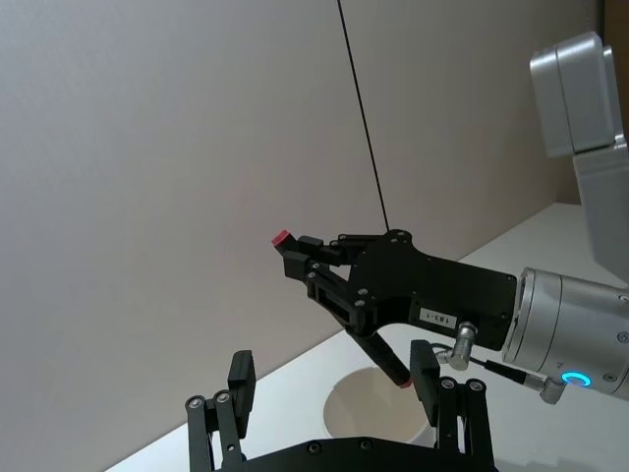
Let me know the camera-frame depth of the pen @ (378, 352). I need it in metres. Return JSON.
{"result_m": 0.267}
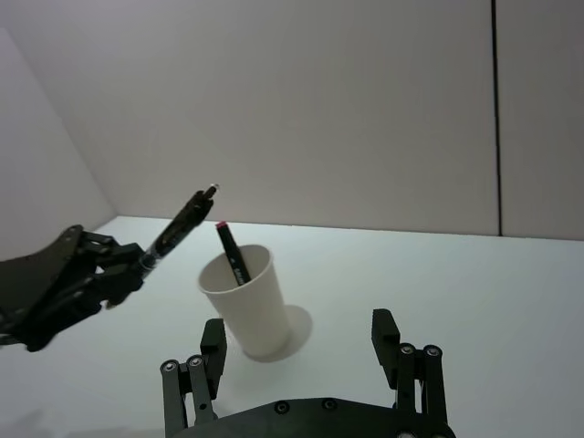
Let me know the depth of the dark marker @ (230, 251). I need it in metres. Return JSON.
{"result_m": 0.424}
